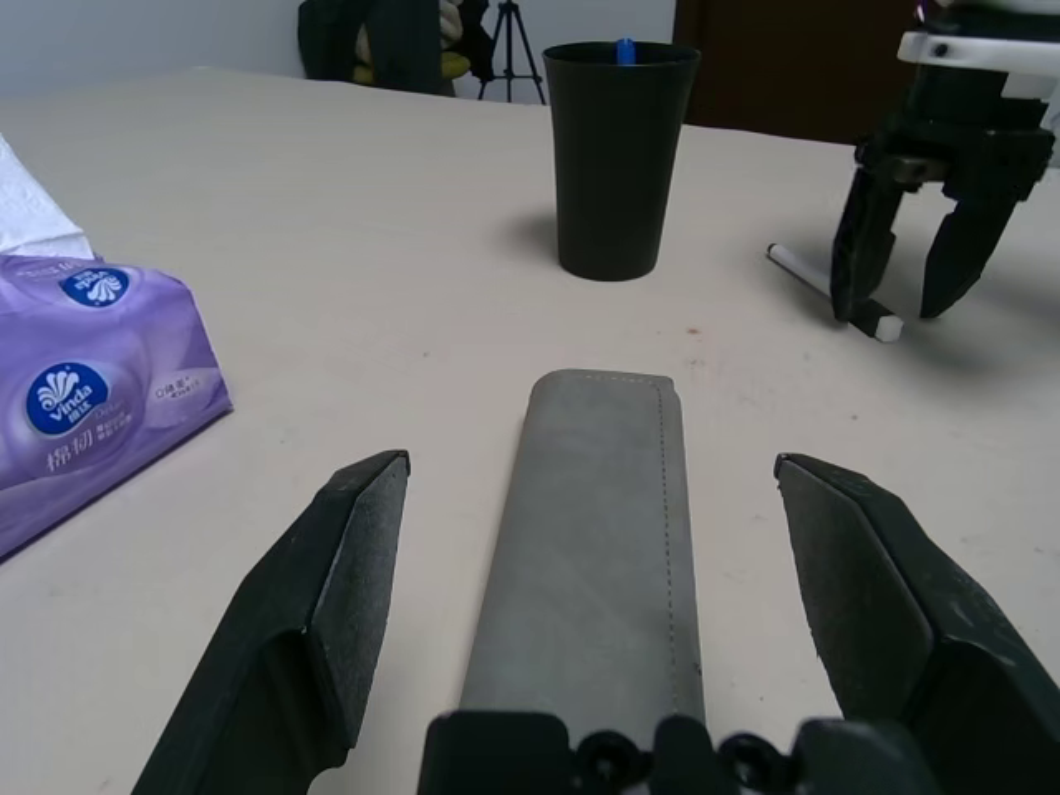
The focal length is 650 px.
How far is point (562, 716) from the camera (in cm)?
14.4
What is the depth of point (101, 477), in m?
0.229
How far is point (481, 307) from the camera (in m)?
0.351
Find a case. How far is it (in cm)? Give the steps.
Position in the image: (588, 532)
Endpoints: (492, 558), (693, 558)
Apparent span = 693 - 492 = 201 px
True span ~ 5.7 cm
Distance from the camera = focal length * true span / apparent span = 650 * 5.7 / 201 = 18.4 cm
